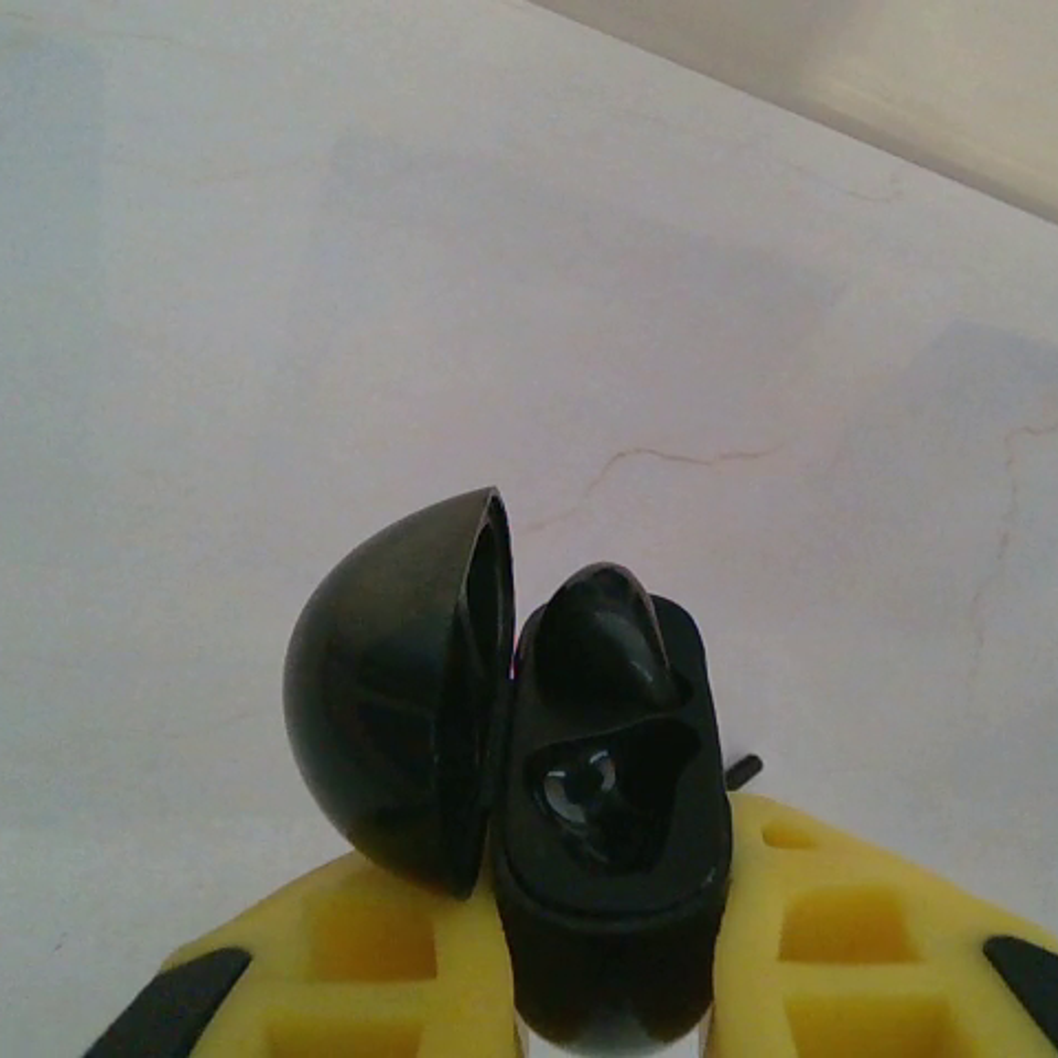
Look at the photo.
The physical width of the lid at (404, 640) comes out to 2.1 cm.
